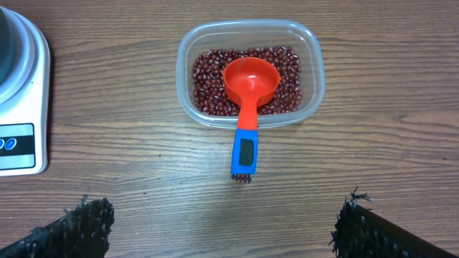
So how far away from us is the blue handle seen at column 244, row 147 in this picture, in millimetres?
Its depth is about 218 mm.
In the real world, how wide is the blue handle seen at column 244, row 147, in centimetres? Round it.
2 cm wide.
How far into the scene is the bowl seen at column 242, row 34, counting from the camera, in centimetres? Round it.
27 cm, roughly.
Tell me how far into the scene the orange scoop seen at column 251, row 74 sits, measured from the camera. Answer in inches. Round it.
Depth: 12 in.
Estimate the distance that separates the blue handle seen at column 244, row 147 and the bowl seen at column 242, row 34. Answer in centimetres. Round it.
That's roughly 14 cm.
